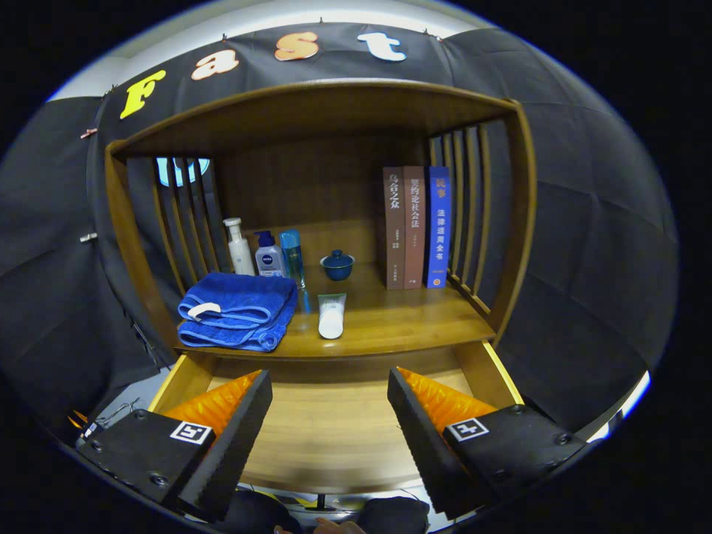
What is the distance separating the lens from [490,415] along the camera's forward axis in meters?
0.06

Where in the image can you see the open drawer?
[332,423]

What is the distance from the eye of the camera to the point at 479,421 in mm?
61

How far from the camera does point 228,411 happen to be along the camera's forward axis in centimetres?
7.6

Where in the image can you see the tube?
(331, 316)

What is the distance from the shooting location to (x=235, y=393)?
0.09 meters

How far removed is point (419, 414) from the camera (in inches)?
3.23

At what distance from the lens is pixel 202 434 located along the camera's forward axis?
0.05m

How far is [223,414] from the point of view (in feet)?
0.24

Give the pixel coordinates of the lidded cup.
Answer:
(337,265)

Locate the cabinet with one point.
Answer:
(521,222)

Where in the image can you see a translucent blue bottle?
[292,256]

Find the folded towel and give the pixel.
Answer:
(236, 311)
